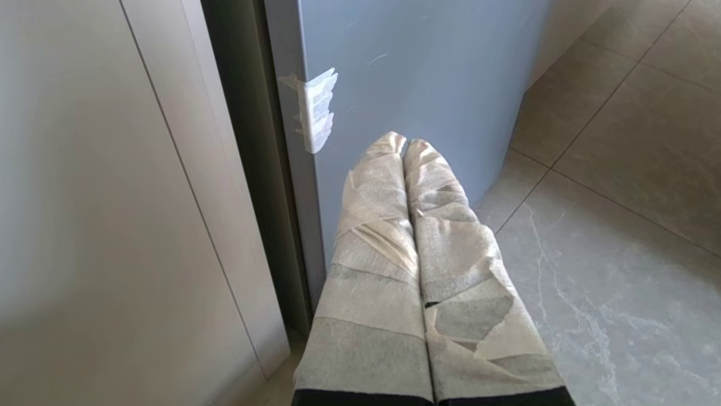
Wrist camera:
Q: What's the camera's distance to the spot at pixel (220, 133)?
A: 52.4 centimetres
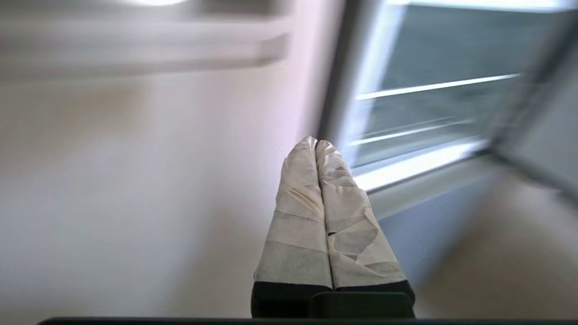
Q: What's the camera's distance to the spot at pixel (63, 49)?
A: 24.7 centimetres
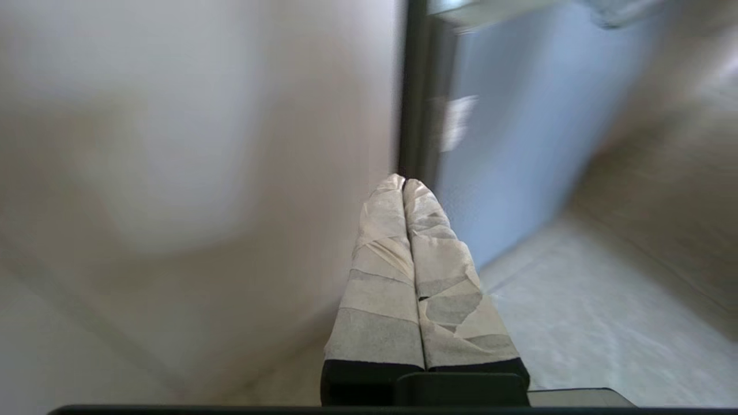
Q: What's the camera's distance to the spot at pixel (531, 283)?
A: 112.9 centimetres
